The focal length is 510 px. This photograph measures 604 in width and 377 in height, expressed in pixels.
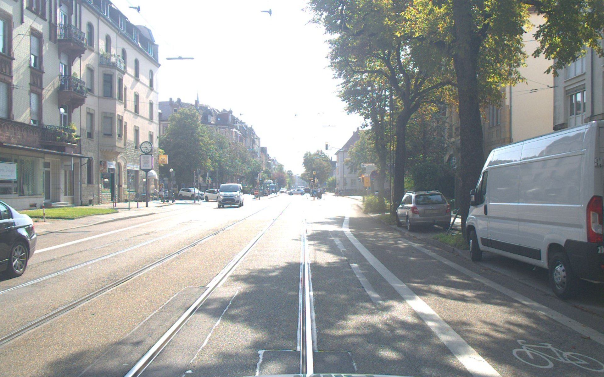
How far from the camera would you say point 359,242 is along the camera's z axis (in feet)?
48.4

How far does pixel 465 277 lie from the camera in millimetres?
9311

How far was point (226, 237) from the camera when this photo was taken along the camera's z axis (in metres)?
15.8

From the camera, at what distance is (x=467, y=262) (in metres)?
11.4

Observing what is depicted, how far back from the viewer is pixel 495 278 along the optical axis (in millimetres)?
9338

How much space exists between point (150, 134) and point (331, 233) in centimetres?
4383

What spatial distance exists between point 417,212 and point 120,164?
35.6 metres

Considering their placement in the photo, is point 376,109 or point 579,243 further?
point 376,109

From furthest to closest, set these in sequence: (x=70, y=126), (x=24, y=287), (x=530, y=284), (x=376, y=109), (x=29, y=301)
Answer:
1. (x=70, y=126)
2. (x=376, y=109)
3. (x=530, y=284)
4. (x=24, y=287)
5. (x=29, y=301)

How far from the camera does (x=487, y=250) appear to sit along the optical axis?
434 inches

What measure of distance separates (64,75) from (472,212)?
34410mm

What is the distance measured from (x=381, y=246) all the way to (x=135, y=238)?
774cm

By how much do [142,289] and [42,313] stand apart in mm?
1664

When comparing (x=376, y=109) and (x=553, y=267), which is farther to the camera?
(x=376, y=109)

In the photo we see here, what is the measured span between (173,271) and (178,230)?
9.93 m

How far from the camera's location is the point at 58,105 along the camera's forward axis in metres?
35.1

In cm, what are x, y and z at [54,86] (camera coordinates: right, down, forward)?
(-1732, -650, 3479)

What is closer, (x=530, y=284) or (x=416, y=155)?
(x=530, y=284)

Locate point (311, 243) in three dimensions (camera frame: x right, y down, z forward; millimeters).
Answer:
(133, 1562, 14209)

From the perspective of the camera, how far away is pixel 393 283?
8.27 metres

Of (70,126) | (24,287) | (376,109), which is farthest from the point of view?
(70,126)

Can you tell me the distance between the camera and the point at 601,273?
22.1ft

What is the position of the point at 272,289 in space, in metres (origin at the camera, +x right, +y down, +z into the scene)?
(-0.53, 1.52, 7.81)
